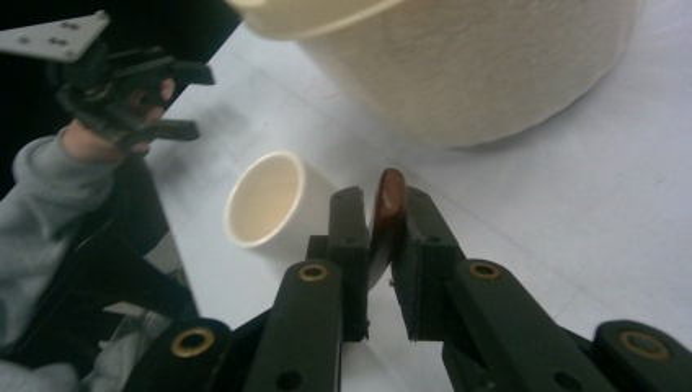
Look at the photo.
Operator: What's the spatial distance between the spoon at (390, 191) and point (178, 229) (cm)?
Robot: 34.3 cm
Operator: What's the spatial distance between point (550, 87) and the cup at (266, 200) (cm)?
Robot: 17.5 cm
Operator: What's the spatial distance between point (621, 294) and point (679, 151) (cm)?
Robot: 7.2 cm
